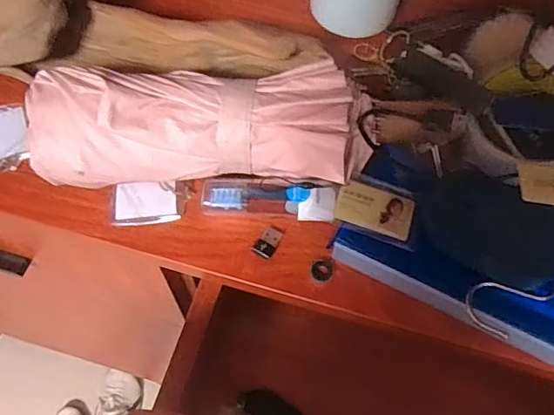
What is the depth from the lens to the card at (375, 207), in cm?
33.3
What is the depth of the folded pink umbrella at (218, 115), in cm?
33.2
